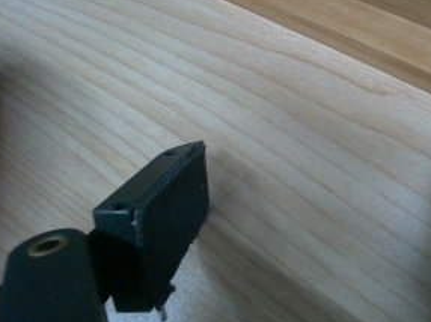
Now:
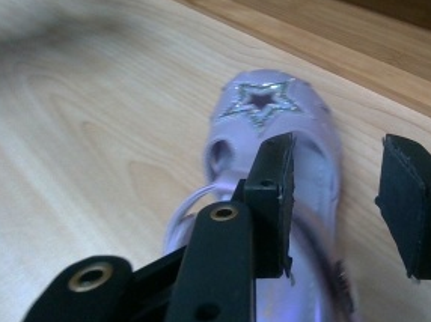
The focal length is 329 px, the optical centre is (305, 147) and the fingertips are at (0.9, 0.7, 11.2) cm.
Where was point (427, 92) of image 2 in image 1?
[358, 20]
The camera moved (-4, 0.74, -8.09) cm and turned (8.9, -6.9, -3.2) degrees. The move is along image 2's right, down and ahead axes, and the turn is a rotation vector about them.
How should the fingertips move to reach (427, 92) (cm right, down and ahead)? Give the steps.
Match in image 1: (358, 20)
Lens distortion: small
Corrected for the turn = (358, 20) rotated by (-8.9, 6.9, 3.2) degrees = (402, 77)
Shift in x = 402 − 427 = -25 px
Pixels from centre = 402 − 305 = 97 px
Depth = (focal length × move right − pixels from centre × move ahead) / shift = (329 × (-4) − 97 × (-8.09)) / (-25) = (-1316 − (-784.73)) / (-25) = -531.27 / (-25) = 21.3 cm
Right of the camera = (x − centre x) × depth / focal length = (427 − 305) × 21.3 / 329 = 7.9 cm
Down from the camera = (y − centre y) × depth / focal length = (92 − 147) × 21.3 / 329 = -3.6 cm
Offset = (right, down, depth) − fingertips = (7.9, -3.6, 21.3) − (0.9, 0.7, 11.2) = (7.0, -4.3, 10.1) cm
Between the fingers? no
